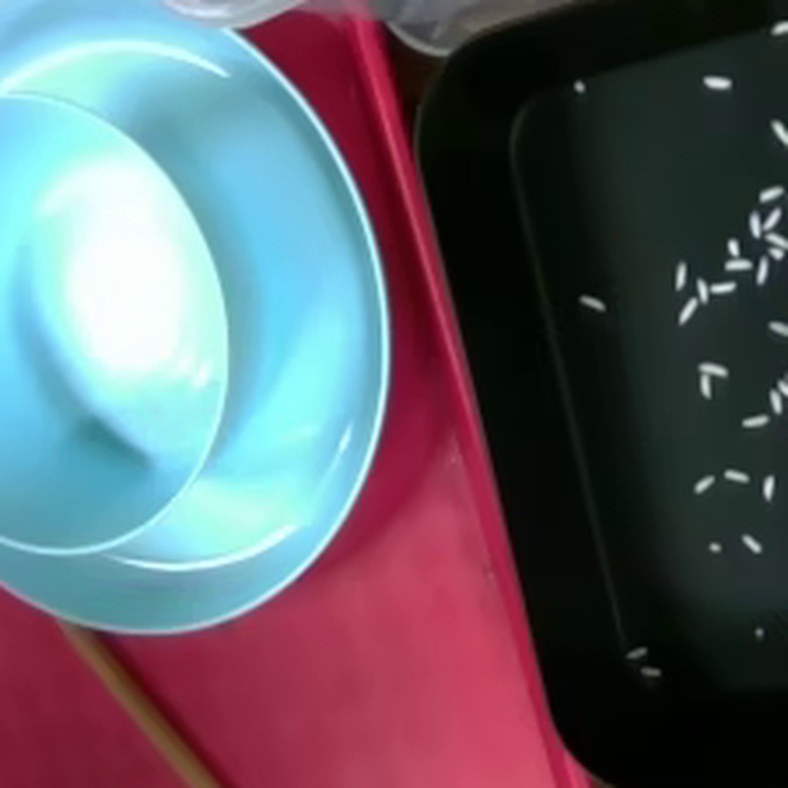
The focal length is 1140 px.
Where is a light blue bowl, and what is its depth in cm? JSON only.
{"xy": [33, 299], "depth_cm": 34.4}
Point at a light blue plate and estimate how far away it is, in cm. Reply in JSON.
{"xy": [71, 40], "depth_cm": 31.3}
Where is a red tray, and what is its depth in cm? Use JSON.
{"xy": [351, 702], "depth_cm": 34.5}
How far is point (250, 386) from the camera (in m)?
0.29
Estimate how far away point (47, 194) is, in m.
0.34
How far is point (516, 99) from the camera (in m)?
0.28
